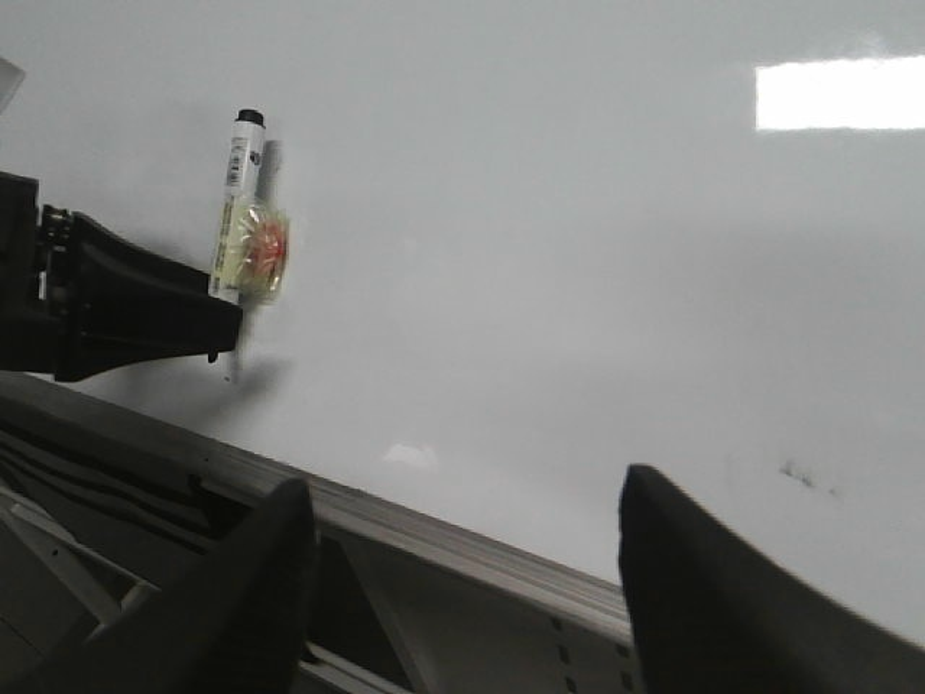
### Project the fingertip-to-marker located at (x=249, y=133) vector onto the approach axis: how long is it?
27.8 cm.

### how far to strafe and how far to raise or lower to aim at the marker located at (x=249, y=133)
Left: 10.8 cm, then up: 3.8 cm.

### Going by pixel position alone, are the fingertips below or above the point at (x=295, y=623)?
Above.

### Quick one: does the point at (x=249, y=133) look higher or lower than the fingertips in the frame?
Higher.

